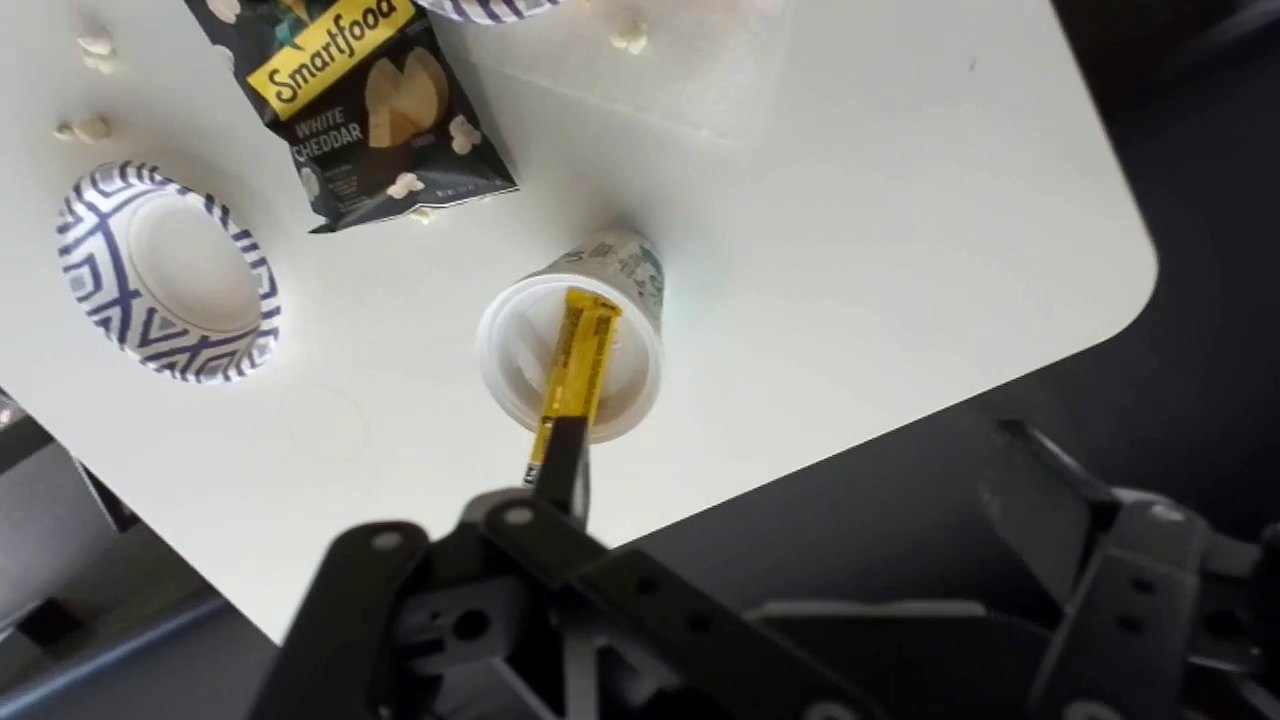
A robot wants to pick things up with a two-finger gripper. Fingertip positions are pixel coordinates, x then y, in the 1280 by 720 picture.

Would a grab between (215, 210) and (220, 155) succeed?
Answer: Yes

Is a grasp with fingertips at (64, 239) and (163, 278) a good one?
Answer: Yes

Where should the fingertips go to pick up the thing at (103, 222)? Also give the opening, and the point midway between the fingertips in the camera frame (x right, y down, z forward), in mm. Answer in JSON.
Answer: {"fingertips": [[232, 319], [270, 373]], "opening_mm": 45, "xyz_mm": [-280, -12, 523]}

